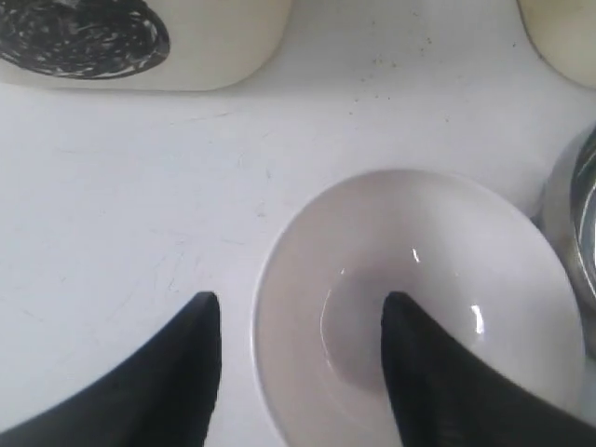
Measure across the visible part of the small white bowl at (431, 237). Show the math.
Physical size ≈ 10.8 cm
Edge pixels: (253, 335), (564, 274)
Size in the image = √((564 - 253)² + (335 - 274)²) = 317 px
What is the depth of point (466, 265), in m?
0.19
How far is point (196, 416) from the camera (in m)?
0.10
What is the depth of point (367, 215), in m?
0.18
